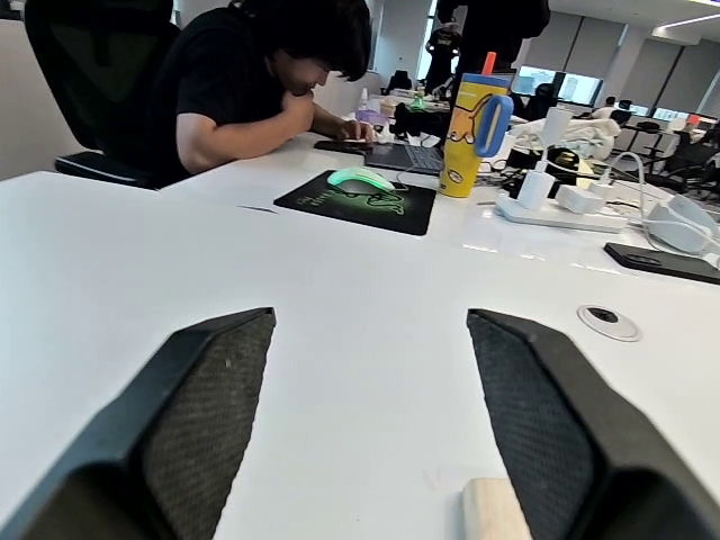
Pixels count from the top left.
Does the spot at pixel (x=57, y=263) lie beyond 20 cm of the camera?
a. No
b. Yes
b. Yes
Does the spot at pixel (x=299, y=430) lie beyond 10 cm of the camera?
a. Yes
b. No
a. Yes
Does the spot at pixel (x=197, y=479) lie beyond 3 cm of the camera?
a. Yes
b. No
a. Yes
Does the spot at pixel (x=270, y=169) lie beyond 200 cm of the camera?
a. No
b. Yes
a. No
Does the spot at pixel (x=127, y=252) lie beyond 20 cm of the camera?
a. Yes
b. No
a. Yes
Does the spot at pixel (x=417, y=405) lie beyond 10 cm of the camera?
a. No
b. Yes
b. Yes
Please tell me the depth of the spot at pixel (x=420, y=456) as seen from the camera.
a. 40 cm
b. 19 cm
b. 19 cm
